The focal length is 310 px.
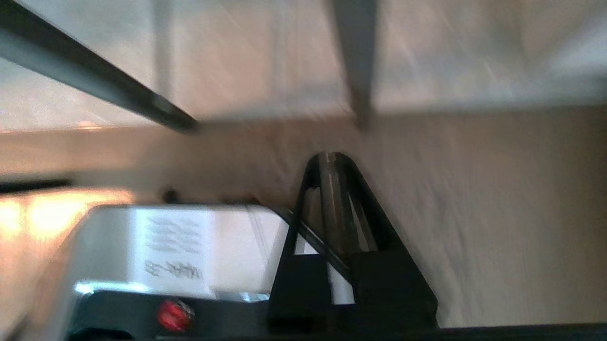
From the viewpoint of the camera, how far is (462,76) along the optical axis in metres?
0.516

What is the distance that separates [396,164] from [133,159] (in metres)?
0.524

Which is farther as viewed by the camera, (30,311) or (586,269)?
(30,311)

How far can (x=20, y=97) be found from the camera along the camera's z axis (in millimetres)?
697

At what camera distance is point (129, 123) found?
63.7 centimetres

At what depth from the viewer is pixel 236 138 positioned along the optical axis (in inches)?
23.17

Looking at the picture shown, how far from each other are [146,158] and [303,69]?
1.199 feet

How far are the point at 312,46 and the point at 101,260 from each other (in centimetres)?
47.9

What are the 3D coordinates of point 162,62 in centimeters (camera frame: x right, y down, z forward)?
(-29.5, -22.8, 63.2)

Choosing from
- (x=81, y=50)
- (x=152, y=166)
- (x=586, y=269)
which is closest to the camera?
(x=81, y=50)

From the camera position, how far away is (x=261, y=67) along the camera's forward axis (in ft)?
1.933

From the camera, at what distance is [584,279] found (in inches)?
18.06

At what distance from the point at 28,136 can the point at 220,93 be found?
0.473 meters

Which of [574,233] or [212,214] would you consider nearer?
[212,214]

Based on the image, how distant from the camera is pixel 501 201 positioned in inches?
19.28

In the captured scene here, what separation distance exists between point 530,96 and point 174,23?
68.5cm

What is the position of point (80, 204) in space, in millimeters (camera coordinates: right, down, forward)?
(-480, 70, 648)

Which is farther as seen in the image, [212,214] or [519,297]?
[519,297]

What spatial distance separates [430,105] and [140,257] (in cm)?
49.3

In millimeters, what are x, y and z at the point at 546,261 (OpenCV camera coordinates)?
(378, 141, 470)

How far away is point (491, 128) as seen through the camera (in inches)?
19.72

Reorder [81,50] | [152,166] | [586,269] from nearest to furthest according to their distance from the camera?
1. [81,50]
2. [586,269]
3. [152,166]

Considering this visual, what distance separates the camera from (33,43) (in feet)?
0.982
